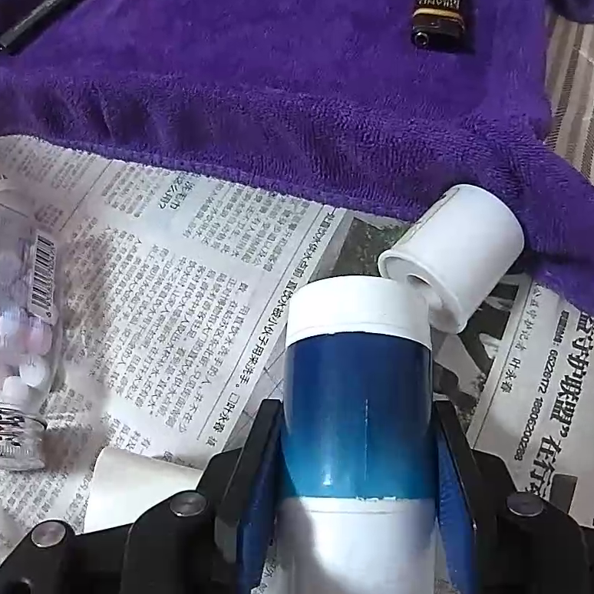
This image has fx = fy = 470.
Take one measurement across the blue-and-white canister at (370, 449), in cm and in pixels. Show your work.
Actual size ~ 3.3 cm
Edge pixels: (281, 448), (435, 450)
Apparent size = sqrt((435 - 281)**2 + (450 - 448)**2) = 154 px
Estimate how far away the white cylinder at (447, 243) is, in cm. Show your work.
Actual size ~ 2.6 cm
Edge pixels: (421, 217), (492, 288)
Apparent size = sqrt((492 - 421)**2 + (288 - 217)**2) = 100 px
Distance from the camera = focal length * actual size / apparent size = 470 * 2.6 / 100 = 12.2 cm
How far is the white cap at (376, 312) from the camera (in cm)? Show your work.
Actual size ~ 3.2 cm
Edge pixels: (288, 309), (427, 314)
Apparent size = sqrt((427 - 288)**2 + (314 - 309)**2) = 139 px
Distance from the camera = focal length * actual size / apparent size = 470 * 3.2 / 139 = 10.8 cm
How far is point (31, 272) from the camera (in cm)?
12.3
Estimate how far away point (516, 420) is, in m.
0.123
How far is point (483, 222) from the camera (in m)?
0.120
